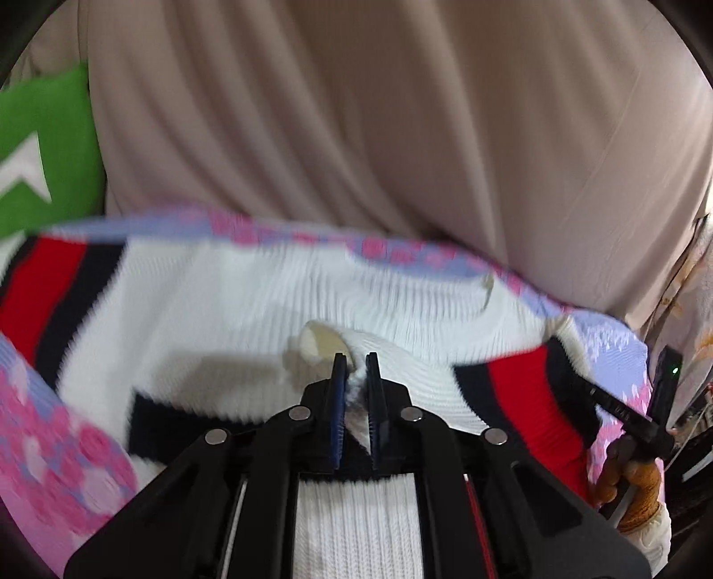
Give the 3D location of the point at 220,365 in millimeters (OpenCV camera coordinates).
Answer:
(-91, 49, 163)

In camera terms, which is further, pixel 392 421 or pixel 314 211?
pixel 314 211

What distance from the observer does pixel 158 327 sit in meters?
0.166

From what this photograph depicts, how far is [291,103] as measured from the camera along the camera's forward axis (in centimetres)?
18.4

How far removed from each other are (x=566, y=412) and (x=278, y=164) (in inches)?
15.98

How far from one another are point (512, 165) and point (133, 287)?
0.348 meters

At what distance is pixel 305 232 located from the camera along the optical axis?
313mm

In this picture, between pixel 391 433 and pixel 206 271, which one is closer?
pixel 391 433

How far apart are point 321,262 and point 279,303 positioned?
2.37 inches

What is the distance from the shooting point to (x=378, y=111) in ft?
0.614

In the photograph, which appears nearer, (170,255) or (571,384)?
(170,255)

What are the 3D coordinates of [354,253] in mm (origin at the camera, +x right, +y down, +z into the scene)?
(-1, -46, 324)

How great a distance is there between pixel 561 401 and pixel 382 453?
0.281m

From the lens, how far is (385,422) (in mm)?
79

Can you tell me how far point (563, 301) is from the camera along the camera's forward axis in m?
0.373

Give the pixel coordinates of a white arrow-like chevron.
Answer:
[26, 172]

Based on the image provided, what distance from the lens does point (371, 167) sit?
0.242 metres

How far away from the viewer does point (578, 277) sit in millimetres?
310
